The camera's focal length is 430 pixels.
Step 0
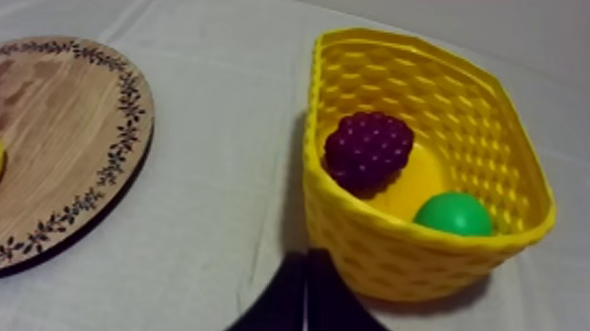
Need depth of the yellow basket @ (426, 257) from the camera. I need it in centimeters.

Roughly 23.1 cm.

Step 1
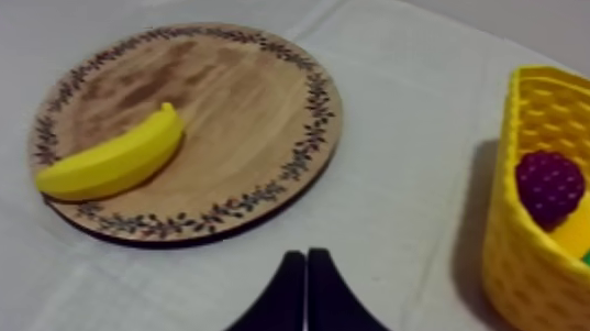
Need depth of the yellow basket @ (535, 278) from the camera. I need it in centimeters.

That's 21.4 cm.

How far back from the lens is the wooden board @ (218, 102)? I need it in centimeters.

The depth is 40.9 cm.

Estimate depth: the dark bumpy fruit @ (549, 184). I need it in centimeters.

That's 30.4 cm.

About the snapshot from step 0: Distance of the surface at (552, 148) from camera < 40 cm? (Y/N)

N

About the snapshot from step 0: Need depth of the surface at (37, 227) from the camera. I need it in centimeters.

Its depth is about 27.0 cm.

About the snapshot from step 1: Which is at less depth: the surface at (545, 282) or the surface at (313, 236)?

The surface at (545, 282), by the look of it.

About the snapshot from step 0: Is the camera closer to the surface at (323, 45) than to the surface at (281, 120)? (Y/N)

Y

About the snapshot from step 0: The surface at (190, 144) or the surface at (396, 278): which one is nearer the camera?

The surface at (396, 278) sits closer.

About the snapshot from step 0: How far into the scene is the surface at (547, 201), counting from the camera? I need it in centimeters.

The depth is 25.6 cm.

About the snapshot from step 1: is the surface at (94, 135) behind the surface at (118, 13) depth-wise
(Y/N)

N

